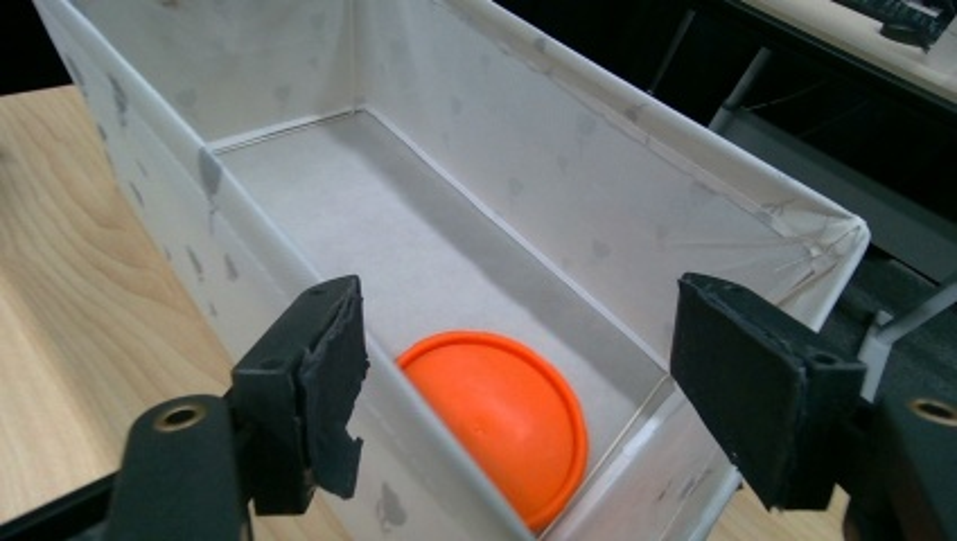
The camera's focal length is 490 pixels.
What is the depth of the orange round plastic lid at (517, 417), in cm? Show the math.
True size ≈ 14.3 cm
Edge pixels: (448, 331), (574, 487)
Size in the image = √((574 − 448)² + (487 − 331)²) = 201 px
Distance from the camera = focal length × true size / size in the image = 490 × 14.3 / 201 = 34.9 cm
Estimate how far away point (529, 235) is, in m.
0.48
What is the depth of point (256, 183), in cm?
46.0
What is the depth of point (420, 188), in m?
0.51
